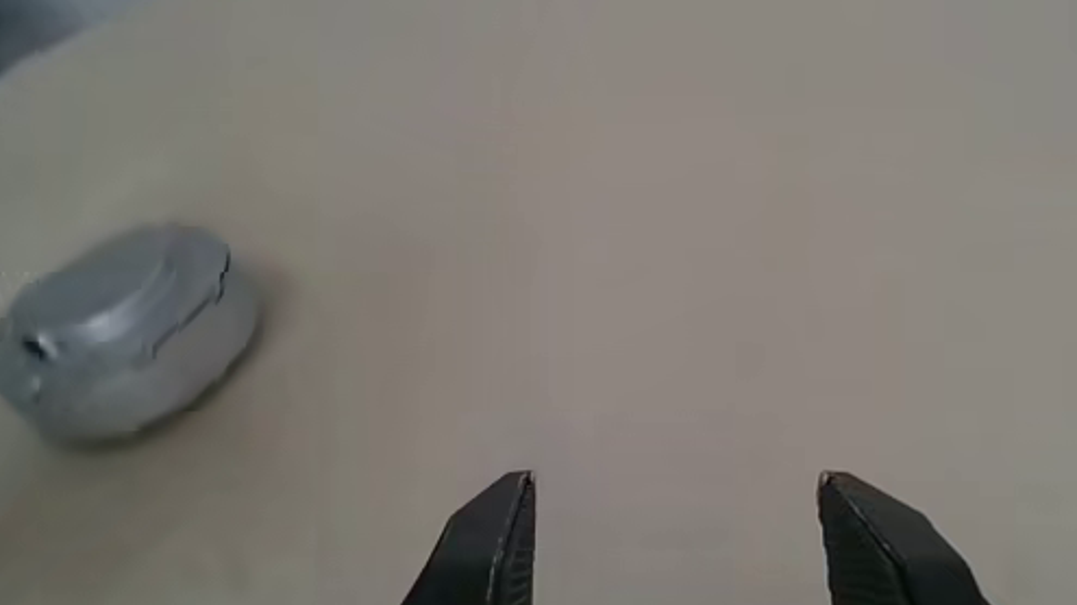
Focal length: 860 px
The short round silver motor housing is at a depth of twenty-seven centimetres.
The true width of the short round silver motor housing is eight centimetres.
